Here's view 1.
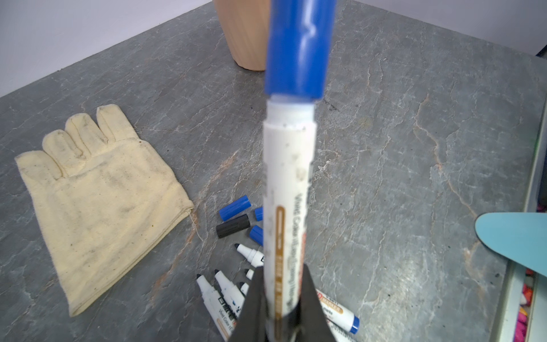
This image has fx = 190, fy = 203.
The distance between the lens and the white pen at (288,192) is 5.0 centimeters.
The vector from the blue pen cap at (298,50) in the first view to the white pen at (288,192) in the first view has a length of 3.1 centimeters.
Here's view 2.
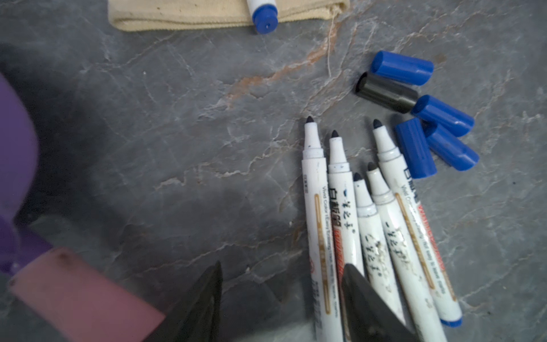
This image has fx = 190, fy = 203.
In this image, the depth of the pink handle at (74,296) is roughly 7.2 centimeters.
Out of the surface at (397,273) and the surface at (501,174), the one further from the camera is the surface at (501,174).
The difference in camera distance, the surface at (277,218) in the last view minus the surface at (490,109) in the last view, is -2.8 centimeters.
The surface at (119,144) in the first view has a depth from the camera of 26.3 centimeters.
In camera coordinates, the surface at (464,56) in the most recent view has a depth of 13.9 centimeters.
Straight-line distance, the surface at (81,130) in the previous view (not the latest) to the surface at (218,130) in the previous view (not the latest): 19.2 centimeters.
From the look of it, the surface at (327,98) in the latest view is 12.0 centimeters from the camera.
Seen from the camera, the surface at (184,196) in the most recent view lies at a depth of 10.5 centimeters.
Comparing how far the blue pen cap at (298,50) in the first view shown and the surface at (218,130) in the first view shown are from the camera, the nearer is the blue pen cap at (298,50) in the first view shown.
